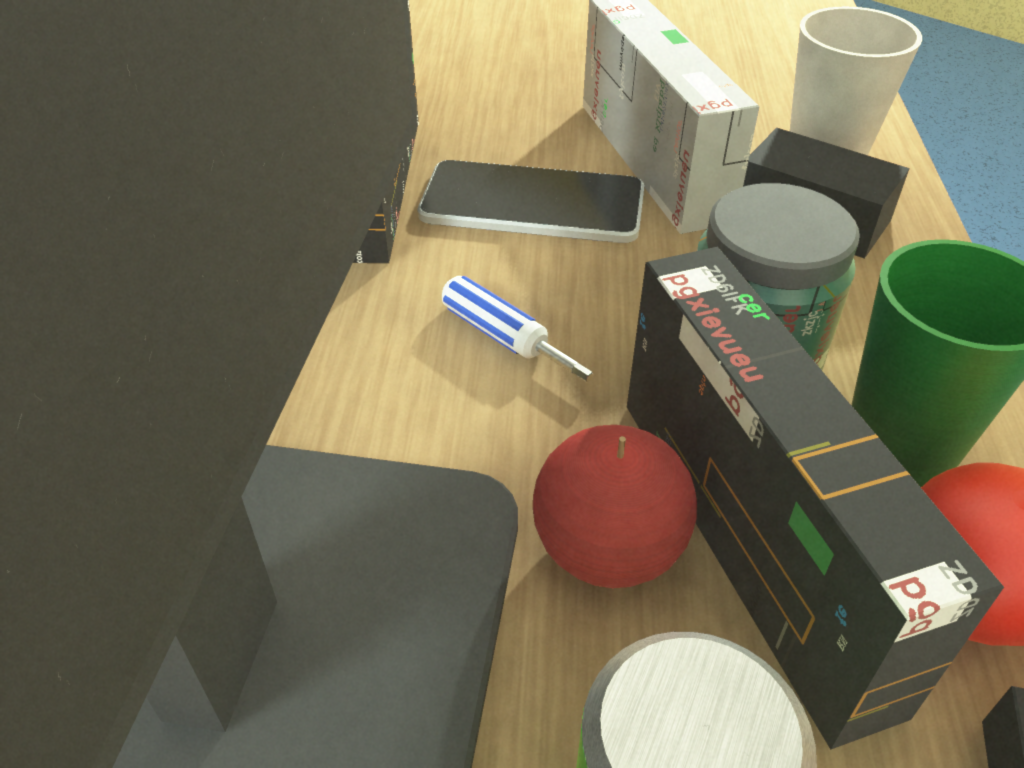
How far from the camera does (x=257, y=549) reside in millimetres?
339

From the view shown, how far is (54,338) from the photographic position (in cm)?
18.7

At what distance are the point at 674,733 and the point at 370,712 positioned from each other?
165 mm

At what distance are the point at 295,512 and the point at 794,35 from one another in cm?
61.8

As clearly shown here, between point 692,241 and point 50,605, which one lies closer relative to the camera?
point 50,605

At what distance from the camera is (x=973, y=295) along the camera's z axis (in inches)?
15.66

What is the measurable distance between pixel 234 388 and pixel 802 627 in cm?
21.9

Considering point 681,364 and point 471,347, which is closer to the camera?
point 681,364

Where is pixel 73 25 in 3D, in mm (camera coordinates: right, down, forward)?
(-89, -72, 182)

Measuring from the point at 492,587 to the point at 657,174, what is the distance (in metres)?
0.32

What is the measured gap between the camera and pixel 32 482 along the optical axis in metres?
0.18

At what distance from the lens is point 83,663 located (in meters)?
0.21

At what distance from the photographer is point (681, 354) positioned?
0.38 m

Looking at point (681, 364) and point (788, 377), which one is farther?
point (681, 364)

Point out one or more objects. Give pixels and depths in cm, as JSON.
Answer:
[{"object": "phone", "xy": [533, 201], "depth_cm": 57.7}, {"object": "box", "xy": [666, 109], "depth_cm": 54.6}]

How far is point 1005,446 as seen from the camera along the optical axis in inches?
17.34

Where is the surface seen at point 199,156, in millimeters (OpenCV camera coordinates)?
(-83, -61, 239)

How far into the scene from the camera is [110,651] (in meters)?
0.22
